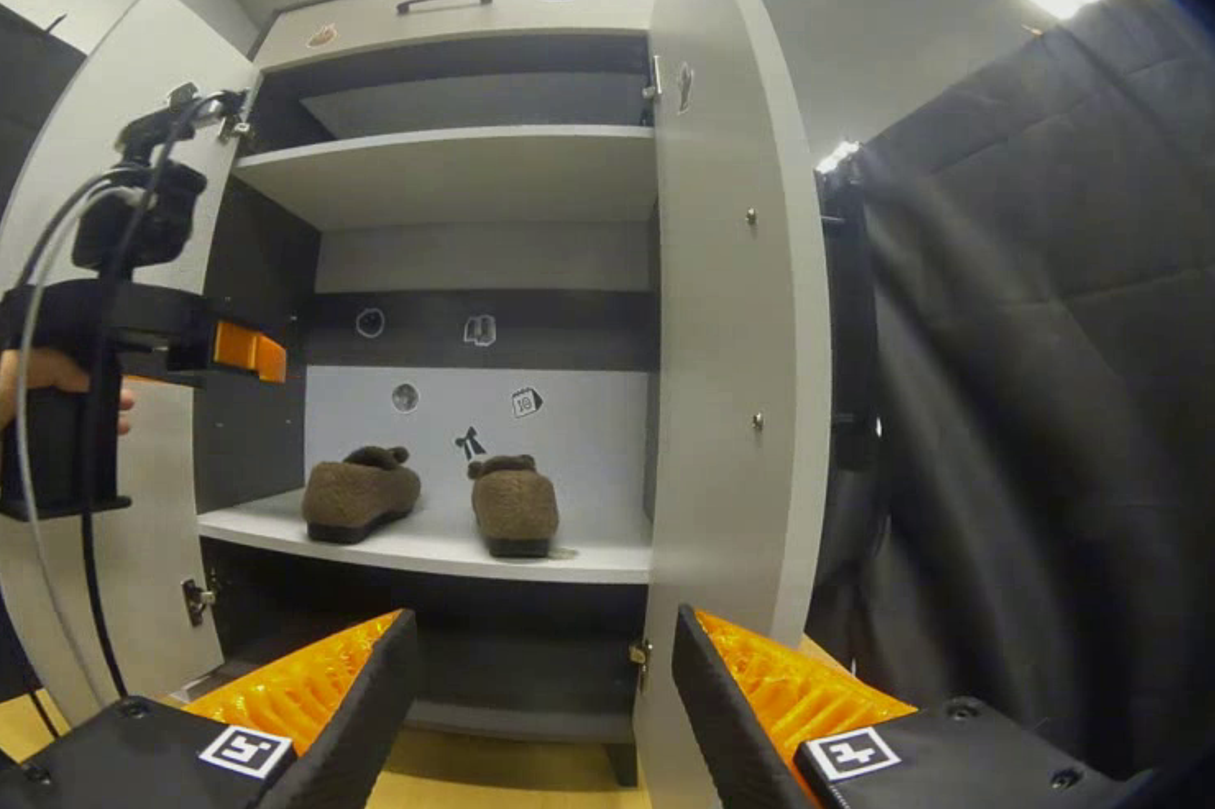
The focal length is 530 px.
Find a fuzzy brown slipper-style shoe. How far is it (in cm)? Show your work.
Location: (516, 493)
Edge pixels: (474, 514), (555, 499)
Size in the image = sqrt((555 - 474)^2 + (514 - 499)^2) = 82 px
True size ≈ 7.6 cm
Distance = focal length * true size / size in the image = 530 * 7.6 / 82 = 49.1 cm
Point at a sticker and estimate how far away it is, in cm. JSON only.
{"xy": [245, 752], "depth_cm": 5.9}
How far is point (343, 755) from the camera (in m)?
0.075
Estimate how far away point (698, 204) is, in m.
0.311
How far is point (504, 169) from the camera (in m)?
0.548
